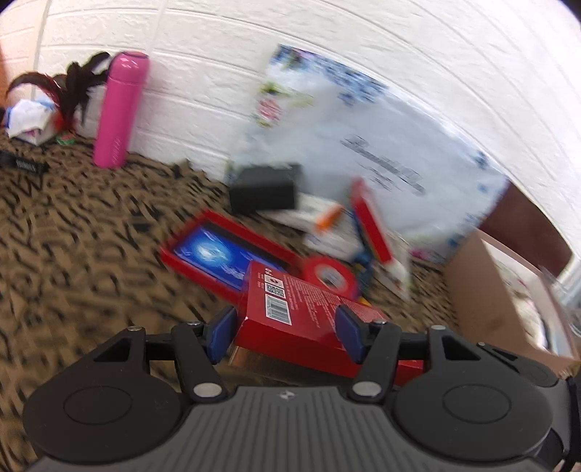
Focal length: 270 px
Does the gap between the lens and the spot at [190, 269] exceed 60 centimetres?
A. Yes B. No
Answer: B. No
